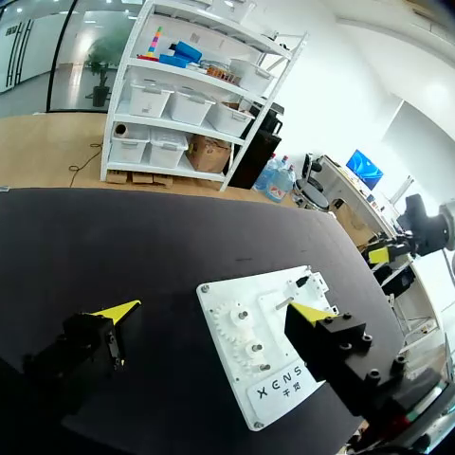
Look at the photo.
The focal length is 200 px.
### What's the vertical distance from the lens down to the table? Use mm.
265

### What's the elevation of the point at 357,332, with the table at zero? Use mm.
224

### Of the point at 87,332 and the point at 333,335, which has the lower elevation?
point at 87,332

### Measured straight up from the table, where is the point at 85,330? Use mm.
179

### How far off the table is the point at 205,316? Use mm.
0

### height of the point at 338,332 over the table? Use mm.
221

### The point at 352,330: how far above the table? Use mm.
224

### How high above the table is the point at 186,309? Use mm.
0

